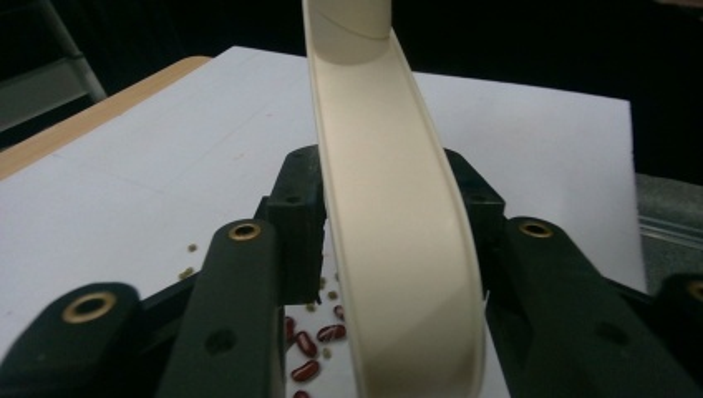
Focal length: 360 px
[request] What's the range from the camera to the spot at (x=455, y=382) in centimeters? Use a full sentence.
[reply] From where the picture was taken, the spot at (x=455, y=382) is about 6.8 centimeters away.
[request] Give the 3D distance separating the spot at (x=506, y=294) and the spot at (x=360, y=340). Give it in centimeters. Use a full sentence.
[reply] A straight line from the spot at (x=506, y=294) to the spot at (x=360, y=340) would be 3.4 centimeters long.
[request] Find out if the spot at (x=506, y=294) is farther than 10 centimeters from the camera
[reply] No.
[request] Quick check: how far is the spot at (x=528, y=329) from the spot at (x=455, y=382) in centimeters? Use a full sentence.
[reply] The distance separating the spot at (x=528, y=329) and the spot at (x=455, y=382) is roughly 1.7 centimeters.
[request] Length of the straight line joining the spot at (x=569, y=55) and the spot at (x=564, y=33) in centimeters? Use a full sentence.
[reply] Taking depth into account, the spot at (x=569, y=55) and the spot at (x=564, y=33) are 4.1 centimeters apart.
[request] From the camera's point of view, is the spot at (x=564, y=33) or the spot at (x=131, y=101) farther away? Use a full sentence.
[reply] Of the spot at (x=131, y=101) and the spot at (x=564, y=33), the more remote from the camera is the spot at (x=564, y=33).
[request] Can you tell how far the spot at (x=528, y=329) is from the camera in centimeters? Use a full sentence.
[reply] The spot at (x=528, y=329) is at a depth of 6.8 centimeters.
